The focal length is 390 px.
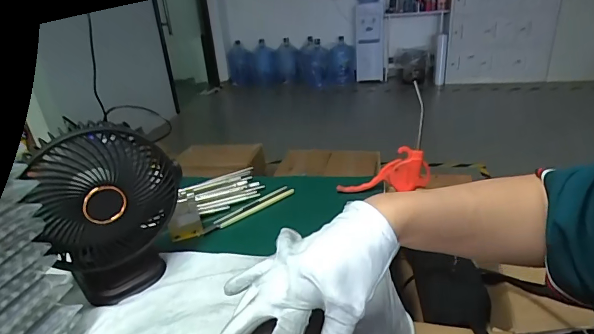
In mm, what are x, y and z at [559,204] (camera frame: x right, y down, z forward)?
(198, 28, 295)

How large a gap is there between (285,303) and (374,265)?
69mm

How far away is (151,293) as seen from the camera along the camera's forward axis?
41.1 cm

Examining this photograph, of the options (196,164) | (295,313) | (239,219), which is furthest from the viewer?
(196,164)

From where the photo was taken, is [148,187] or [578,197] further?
[148,187]

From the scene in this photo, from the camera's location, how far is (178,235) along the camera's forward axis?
51.9 centimetres

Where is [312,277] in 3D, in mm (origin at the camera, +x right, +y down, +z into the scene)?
(10, 77, 272)

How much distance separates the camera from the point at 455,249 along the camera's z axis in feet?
1.092

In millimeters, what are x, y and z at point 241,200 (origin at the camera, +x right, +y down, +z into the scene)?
(-84, 51, 591)

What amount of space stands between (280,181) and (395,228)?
0.333 m

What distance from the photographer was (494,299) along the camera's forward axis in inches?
24.49

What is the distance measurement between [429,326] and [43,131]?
0.592m

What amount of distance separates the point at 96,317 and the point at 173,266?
0.098 metres

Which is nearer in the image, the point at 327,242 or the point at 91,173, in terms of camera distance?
the point at 327,242

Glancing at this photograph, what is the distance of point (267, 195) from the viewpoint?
0.585 metres

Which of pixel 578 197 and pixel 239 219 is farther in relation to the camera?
pixel 239 219

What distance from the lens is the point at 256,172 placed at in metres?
1.684

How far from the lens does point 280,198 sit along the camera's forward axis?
58.8cm

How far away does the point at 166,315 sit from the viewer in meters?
0.391

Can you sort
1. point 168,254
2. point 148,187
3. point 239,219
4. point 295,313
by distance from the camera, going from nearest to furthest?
point 295,313 → point 148,187 → point 168,254 → point 239,219

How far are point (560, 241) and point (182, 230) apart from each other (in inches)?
16.39

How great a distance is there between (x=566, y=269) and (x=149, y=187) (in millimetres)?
392

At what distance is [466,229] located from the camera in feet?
1.036
